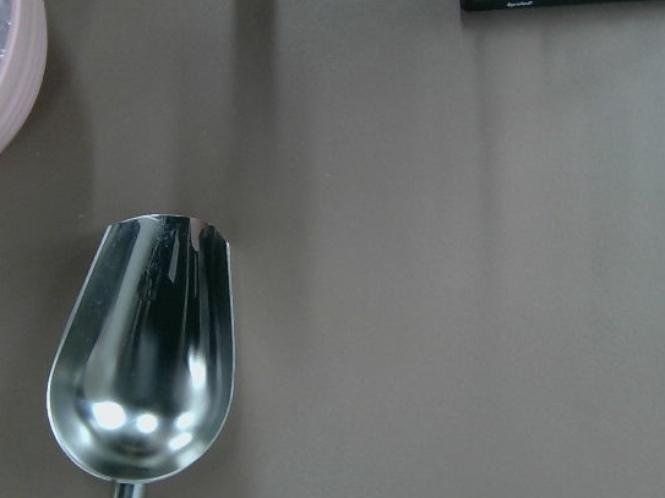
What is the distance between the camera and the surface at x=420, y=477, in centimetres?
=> I'd say 34.6cm.
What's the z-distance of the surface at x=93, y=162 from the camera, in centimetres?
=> It's roughly 34.6cm from the lens.
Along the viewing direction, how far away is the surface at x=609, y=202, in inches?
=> Approximately 13.8in.
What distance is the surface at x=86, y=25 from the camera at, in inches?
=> Estimated at 13.7in.
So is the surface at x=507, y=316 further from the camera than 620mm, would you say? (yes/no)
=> No
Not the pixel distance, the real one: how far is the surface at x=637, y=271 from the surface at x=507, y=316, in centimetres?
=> Around 8.8cm.
